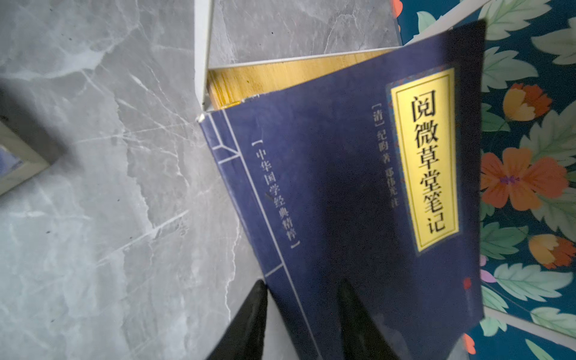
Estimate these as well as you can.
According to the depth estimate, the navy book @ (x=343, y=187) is 100 mm from the camera.
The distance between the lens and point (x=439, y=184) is 119 mm.
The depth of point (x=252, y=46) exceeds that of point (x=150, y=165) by 39 mm.
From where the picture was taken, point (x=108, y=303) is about 115 mm away.
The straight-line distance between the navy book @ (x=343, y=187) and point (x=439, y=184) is 63 mm.
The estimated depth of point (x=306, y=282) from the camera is 94 mm.
